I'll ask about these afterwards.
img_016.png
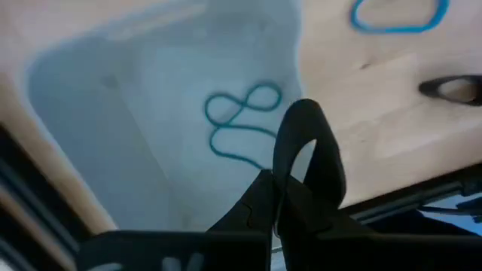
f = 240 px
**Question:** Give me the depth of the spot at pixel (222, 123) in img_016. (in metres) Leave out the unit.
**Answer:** 0.211

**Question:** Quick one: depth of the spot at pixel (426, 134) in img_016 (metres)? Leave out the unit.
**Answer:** 0.234

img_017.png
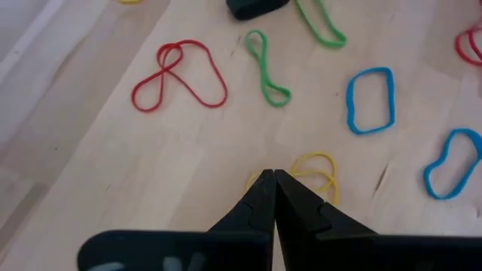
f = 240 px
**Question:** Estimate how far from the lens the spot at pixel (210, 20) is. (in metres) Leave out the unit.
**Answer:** 0.224

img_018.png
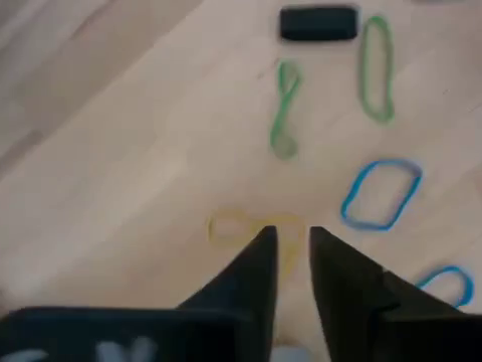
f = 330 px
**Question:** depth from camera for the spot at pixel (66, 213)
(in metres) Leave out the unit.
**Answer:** 0.275

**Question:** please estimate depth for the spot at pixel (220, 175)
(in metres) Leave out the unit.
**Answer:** 0.262

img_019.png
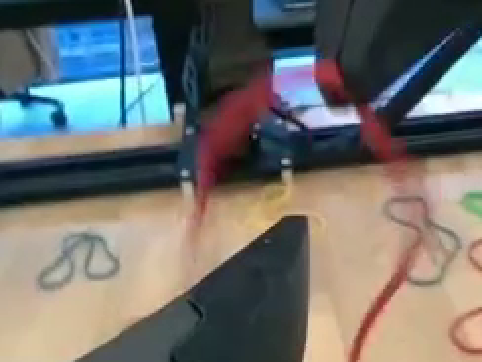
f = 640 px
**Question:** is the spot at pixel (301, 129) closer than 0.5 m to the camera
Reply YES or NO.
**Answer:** NO

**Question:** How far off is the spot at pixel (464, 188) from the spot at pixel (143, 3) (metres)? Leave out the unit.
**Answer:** 0.607

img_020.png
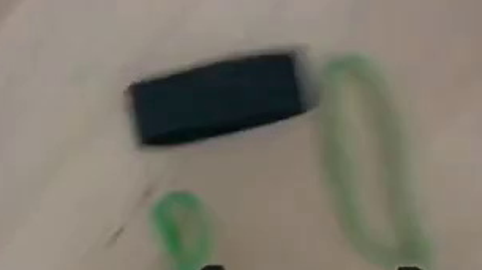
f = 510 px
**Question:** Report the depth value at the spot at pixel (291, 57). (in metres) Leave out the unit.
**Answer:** 0.170

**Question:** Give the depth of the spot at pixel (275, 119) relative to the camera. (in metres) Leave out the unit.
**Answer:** 0.174

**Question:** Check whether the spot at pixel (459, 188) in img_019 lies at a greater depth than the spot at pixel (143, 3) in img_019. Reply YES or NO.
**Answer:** NO

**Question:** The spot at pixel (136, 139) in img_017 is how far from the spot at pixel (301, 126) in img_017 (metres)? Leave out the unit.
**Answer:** 0.138

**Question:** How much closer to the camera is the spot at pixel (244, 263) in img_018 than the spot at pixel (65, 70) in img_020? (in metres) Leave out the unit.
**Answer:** 0.099

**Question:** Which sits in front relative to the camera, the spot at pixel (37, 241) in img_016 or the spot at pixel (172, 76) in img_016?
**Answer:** spot at pixel (172, 76) in img_016

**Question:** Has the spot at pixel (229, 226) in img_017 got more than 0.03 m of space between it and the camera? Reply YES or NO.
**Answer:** YES

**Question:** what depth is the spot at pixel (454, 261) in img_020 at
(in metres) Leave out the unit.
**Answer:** 0.178

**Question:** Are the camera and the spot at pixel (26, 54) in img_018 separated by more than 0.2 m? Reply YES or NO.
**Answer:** YES

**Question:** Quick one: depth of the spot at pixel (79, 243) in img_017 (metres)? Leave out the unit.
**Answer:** 0.179

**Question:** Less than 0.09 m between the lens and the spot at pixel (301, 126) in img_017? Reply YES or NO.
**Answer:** NO

